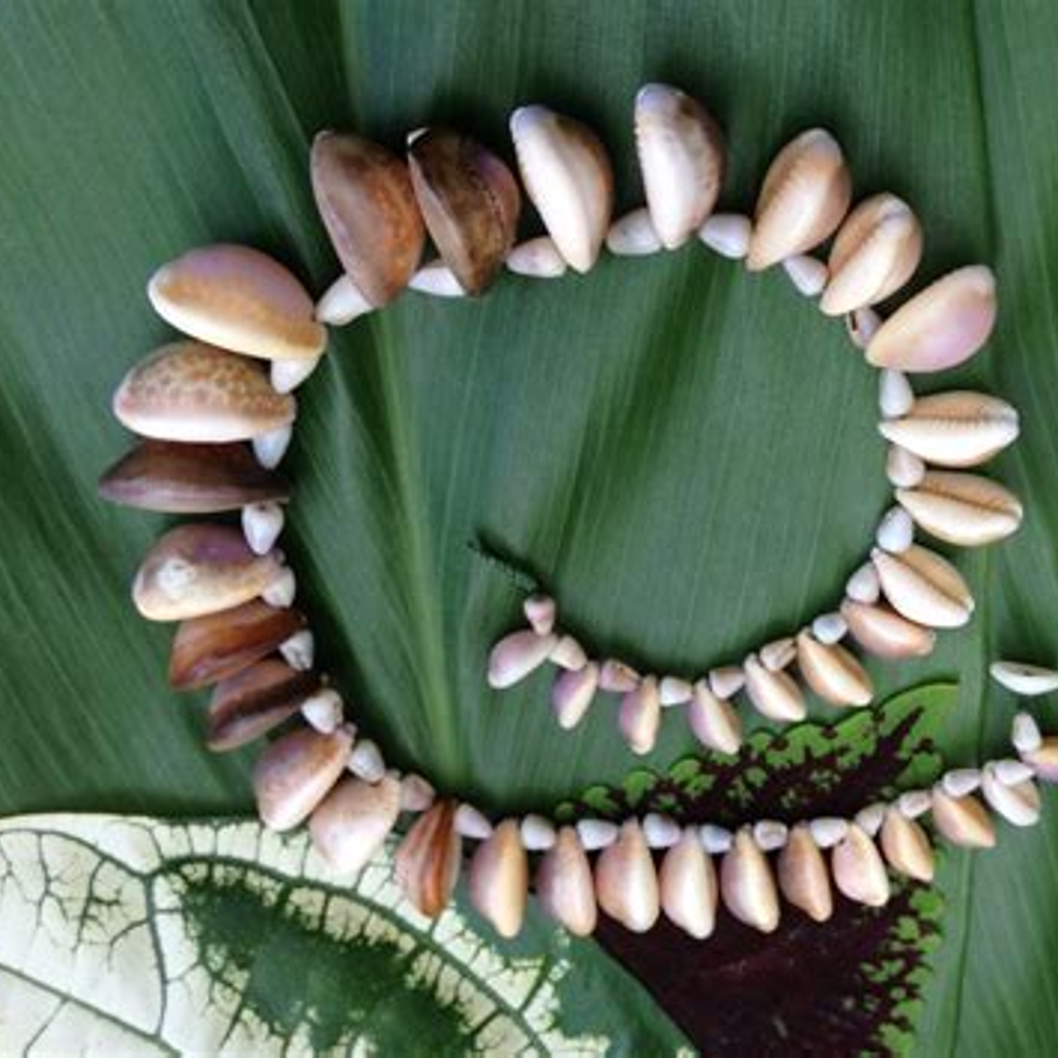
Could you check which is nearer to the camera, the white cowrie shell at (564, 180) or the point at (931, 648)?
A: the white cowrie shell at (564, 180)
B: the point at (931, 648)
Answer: A
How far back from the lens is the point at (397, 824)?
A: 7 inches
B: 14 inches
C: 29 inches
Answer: B
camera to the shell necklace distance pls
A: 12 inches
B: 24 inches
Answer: A
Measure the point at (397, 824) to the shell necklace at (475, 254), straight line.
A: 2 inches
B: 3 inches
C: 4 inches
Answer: C
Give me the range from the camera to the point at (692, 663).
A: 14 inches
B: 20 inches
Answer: A
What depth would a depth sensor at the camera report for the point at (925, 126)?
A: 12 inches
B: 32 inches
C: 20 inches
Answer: A
